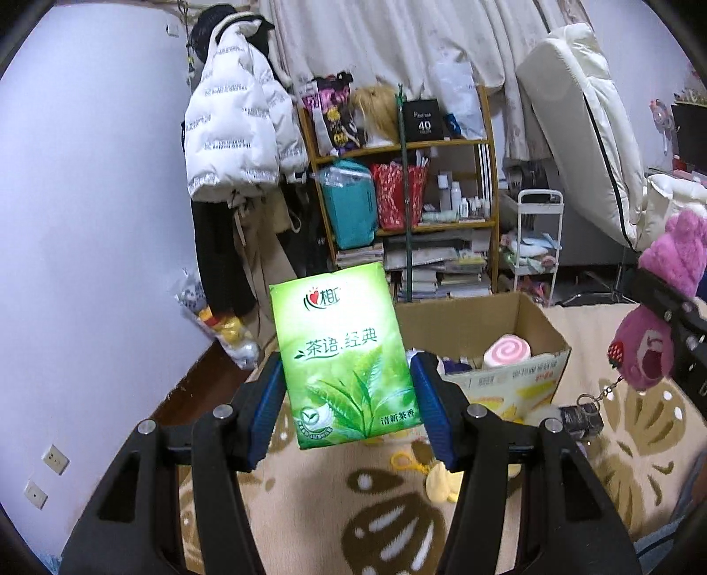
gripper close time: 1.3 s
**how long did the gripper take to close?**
1.3 s

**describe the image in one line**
A gripper holds up a green packet in a cluttered room with a shelf, hanging coats and a cardboard box.

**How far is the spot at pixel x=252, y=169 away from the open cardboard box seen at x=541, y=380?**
Around 0.772 m.

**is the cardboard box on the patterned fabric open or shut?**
open

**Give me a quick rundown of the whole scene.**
Two black gripper fingers with blue pads hold a green packet with Chinese text above a tan, patterned fabric surface. Behind it are a cardboard box with items in it, a loaded wooden shelf and a small white cart. Coats hang on the left by a pale wall, and a pink plush toy hangs on the right.

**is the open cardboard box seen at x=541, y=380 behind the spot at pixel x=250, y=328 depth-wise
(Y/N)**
N.

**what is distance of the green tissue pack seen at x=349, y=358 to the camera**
Around 0.102 m.

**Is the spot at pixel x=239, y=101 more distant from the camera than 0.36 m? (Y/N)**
Y.

